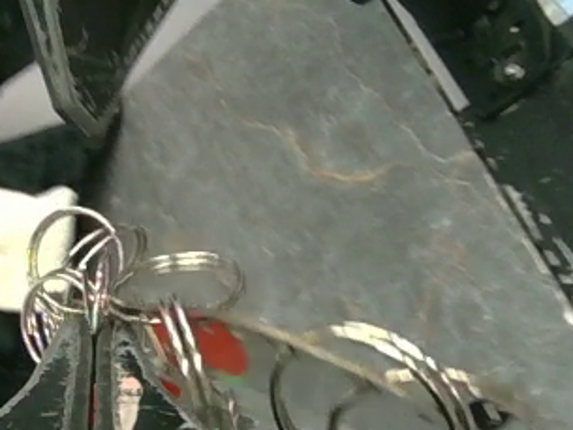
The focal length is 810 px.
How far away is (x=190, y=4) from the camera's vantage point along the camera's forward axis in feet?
2.939

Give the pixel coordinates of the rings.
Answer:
(102, 267)

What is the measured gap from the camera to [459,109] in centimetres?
61.3

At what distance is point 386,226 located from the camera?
1.985ft

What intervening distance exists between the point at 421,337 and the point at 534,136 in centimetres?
14.7

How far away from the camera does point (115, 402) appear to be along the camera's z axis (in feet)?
0.338

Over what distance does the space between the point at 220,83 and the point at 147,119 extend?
10.7 cm

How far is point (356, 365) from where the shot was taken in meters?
0.560

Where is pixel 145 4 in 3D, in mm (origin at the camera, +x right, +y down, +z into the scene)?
(-39, -58, 221)

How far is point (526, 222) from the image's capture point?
53.8cm

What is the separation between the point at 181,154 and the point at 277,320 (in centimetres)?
24.3

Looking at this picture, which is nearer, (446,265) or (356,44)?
(446,265)

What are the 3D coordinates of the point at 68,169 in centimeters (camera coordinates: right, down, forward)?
(-22.3, -4.7, 80.7)

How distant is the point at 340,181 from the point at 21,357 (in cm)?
30.9

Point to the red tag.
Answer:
(218, 344)

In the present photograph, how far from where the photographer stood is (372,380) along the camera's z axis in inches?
21.22

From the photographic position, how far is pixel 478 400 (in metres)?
0.503
